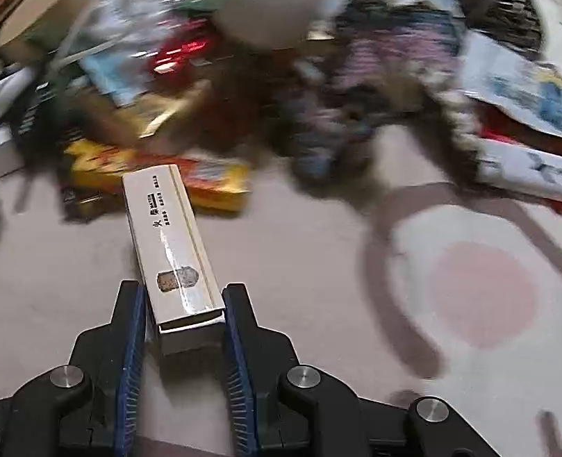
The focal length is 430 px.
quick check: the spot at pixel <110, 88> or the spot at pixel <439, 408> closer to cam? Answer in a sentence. That's the spot at pixel <439, 408>.
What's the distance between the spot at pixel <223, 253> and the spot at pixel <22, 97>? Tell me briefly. Somewhere around 125 millimetres.
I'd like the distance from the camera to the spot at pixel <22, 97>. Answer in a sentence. The camera is 170 millimetres from the spot at pixel <22, 97>.
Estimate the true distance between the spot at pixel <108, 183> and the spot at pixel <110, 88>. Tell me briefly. About 49 millimetres.
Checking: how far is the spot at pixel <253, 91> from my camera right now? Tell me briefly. About 172 millimetres.
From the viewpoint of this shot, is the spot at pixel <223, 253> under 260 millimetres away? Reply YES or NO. YES.
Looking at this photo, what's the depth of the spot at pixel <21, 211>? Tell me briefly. 161 millimetres or so.
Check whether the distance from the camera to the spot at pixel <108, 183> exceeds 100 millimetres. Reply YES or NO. YES.
